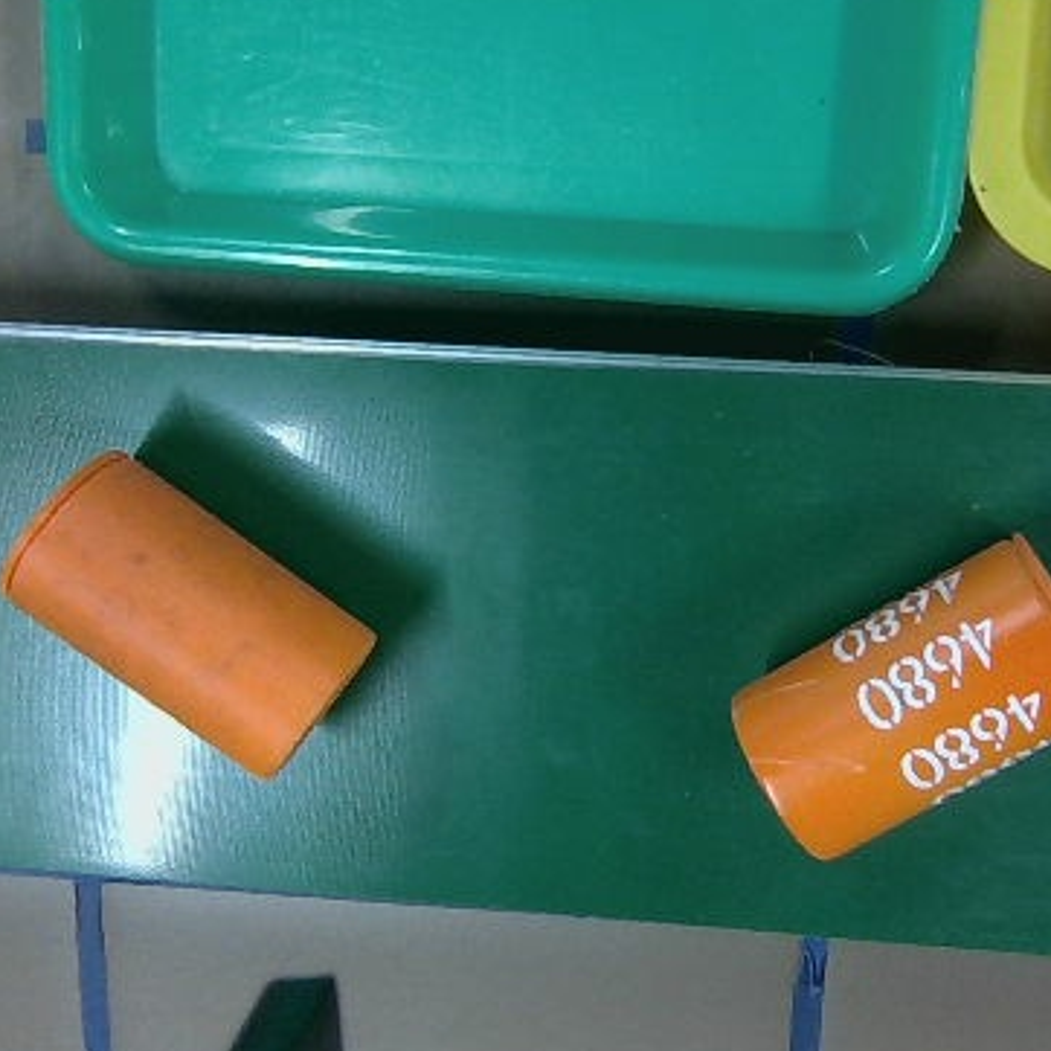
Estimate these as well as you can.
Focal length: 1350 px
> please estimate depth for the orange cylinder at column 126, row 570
Estimated at 32.8 cm.
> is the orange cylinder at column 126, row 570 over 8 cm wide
nope
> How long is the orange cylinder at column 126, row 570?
8.3 cm end to end.
